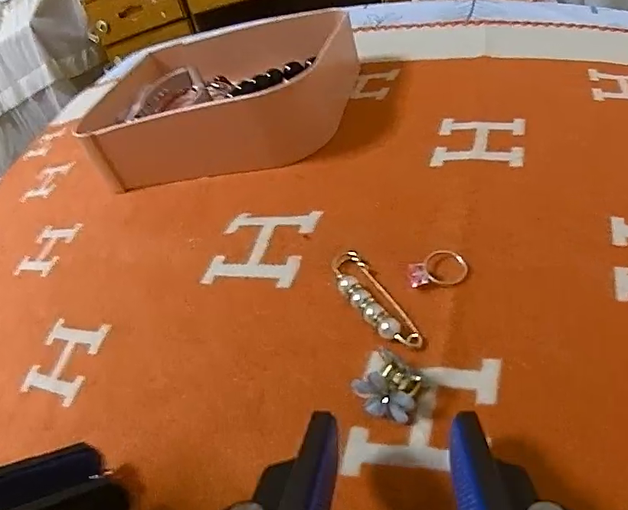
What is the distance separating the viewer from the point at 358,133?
0.259 meters

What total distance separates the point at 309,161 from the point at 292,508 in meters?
0.199

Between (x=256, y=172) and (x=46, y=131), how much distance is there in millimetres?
365

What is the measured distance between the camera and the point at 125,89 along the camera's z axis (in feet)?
1.081

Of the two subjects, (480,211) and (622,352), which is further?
(480,211)

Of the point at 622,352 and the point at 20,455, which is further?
the point at 20,455

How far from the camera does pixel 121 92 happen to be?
0.325 meters

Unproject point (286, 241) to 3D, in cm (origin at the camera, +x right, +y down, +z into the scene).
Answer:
(-1.3, -0.6, 21.2)

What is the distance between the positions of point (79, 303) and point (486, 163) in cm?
22.2

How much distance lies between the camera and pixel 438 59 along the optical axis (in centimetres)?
30.3

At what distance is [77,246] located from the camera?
270mm

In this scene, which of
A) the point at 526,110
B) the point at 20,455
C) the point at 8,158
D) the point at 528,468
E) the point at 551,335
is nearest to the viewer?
the point at 528,468

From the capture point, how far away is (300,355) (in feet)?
0.553

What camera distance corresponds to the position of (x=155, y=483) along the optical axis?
0.149 meters

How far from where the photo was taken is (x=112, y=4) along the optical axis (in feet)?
3.594

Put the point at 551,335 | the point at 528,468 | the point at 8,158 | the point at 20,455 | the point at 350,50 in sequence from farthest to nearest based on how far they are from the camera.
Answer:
the point at 8,158
the point at 350,50
the point at 20,455
the point at 551,335
the point at 528,468

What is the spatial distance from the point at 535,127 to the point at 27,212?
0.374m

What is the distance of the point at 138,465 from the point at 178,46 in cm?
31.5

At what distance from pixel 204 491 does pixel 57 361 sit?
115 mm

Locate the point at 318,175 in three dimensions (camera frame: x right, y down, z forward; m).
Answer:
(0.002, -0.041, 0.240)

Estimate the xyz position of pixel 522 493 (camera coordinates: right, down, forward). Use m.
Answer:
(0.041, 0.048, 0.078)

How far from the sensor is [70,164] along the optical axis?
14.44 inches
